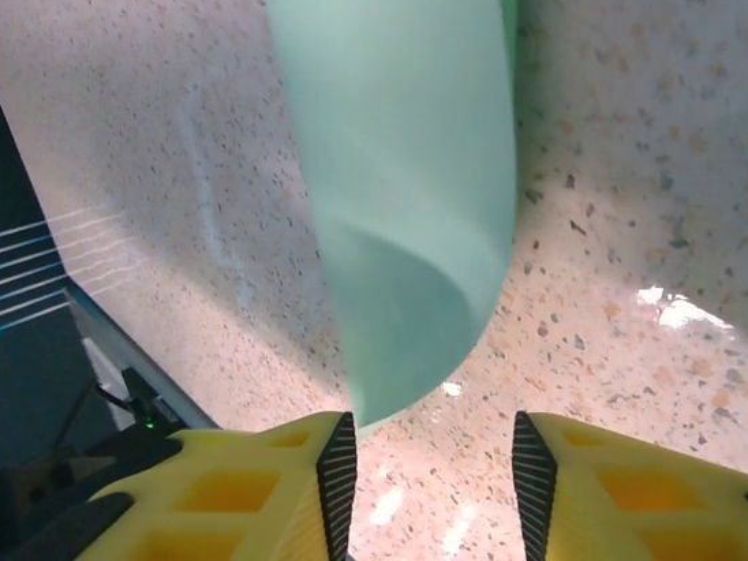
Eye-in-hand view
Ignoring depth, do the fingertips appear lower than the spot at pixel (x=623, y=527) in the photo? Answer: No.
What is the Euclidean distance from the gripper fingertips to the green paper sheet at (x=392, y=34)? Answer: The green paper sheet at (x=392, y=34) sits 9.3 cm from the gripper's fingertips.
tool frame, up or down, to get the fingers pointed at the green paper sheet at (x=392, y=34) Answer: In the end effector's frame, pointing straight at the green paper sheet at (x=392, y=34) requires the gripper to move up.
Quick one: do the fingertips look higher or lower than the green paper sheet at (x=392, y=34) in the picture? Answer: The fingertips are lower in the picture.
